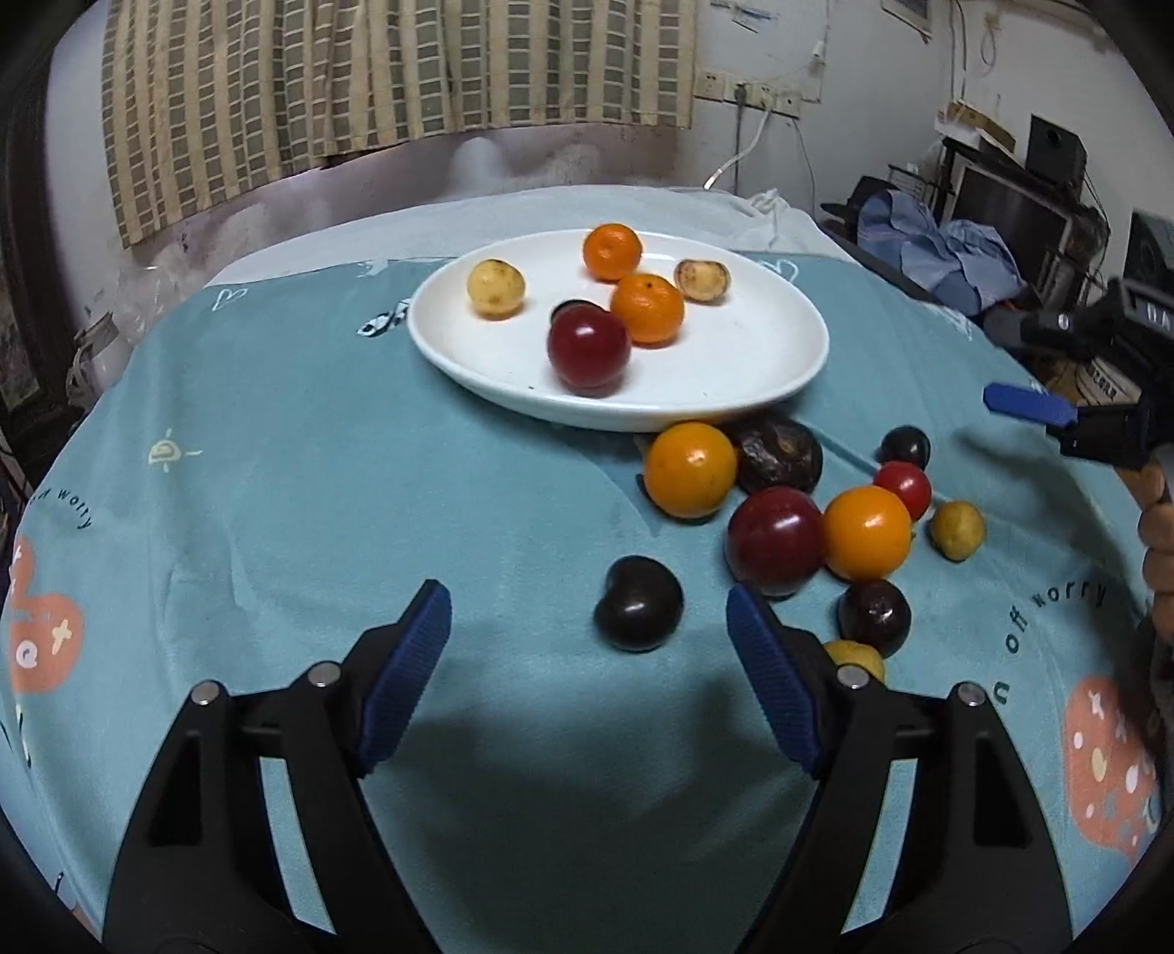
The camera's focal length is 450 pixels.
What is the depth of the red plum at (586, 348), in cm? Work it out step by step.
Actual size ≈ 4.0 cm
Opposite edges: (547, 338), (628, 360)
Size in pixels = √((628 − 547)² + (360 − 338)²) = 84 px
Distance = focal length × actual size / size in pixels = 450 × 4.0 / 84 = 21.4 cm
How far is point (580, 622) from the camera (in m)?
0.15
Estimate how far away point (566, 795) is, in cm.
10.7
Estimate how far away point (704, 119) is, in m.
0.89
